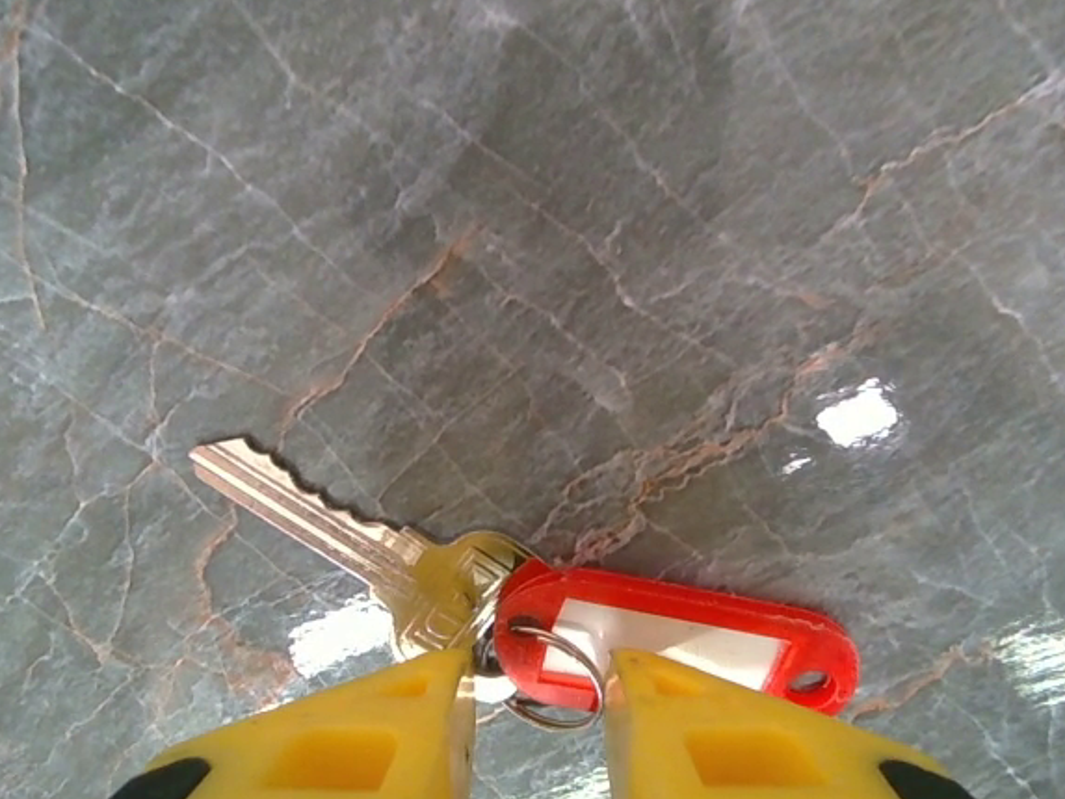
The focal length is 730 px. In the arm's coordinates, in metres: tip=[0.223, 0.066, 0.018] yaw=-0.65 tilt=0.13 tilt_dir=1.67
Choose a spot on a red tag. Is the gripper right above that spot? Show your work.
Red tag: at (681, 641)
Where the gripper would land: (544, 661)
Gap right in the picture: about 0.017 m
Gap up in the picture: about 0.004 m
Picture right, in the arm's axes = (cos(yaw), sin(yaw)) = (cos(-0.65), sin(-0.65)) = (0.796, -0.605)
Picture up, in the arm's axes = (-sin(yaw), cos(yaw)) = (0.605, 0.796)
Move = gap right * picture right + gap up * picture up = 0.017 * (0.796, -0.605) + 0.004 * (0.605, 0.796) = (0.016, -0.007) m
New position = tip + move = (0.223, 0.066) + (0.016, -0.007) = (0.239, 0.059) m
Distance to move = sqrt(0.016^2 + (-0.007)^2) = 0.017 m
Lined up (within 0.02 m)? 0.017 < 0.02, so yes
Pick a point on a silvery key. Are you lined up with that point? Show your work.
Silvery key: at (337, 526)
Where the gripper would land: (544, 661)
Gap right in the picture: about -0.028 m
Gap up in the picture: about 0.018 m
Picture right, in the arm's axes = (cos(yaw), sin(yaw)) = (cos(-0.65), sin(-0.65)) = (0.796, -0.605)
Picture up, in the arm's axes = (-sin(yaw), cos(yaw)) = (0.605, 0.796)
Move = gap right * picture right + gap up * picture up = -0.028 * (0.796, -0.605) + 0.018 * (0.605, 0.796) = (-0.011, 0.031) m
New position = tip + move = (0.223, 0.066) + (-0.011, 0.031) = (0.212, 0.097) m
Distance to move = sqrt((-0.011)^2 + 0.031^2) = 0.033 m
Lined up (within 0.02 m)? 0.033 >= 0.02, so no
